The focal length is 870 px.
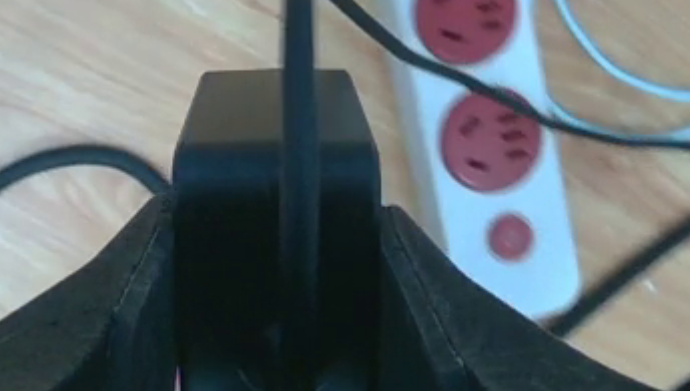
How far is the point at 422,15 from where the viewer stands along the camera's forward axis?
0.289m

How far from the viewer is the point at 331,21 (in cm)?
31.3

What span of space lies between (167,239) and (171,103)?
193 mm

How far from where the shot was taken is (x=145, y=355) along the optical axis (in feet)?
0.338

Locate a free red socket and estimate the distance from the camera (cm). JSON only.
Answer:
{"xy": [466, 9], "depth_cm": 29.2}

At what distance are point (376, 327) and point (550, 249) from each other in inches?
7.68

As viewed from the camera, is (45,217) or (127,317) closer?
(127,317)

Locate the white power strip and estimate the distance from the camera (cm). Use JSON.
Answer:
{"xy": [418, 101], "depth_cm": 29.7}

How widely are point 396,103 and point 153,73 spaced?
0.295ft

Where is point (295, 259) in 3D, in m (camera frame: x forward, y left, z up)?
(0.123, 0.007, -0.009)

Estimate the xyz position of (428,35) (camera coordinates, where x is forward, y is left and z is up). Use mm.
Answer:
(291, -28, 54)

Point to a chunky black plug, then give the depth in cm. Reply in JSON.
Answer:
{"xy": [275, 203], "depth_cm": 12.9}

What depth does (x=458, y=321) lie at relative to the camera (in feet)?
0.318

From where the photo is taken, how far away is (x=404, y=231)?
0.433ft

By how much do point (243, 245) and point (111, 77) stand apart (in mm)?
193

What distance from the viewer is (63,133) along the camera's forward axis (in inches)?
11.92

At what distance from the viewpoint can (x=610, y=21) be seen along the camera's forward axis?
0.334 m

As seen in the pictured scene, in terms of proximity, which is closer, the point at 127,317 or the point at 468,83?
the point at 127,317

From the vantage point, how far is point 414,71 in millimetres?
296

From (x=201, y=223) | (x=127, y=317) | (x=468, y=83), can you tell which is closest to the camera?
(x=127, y=317)
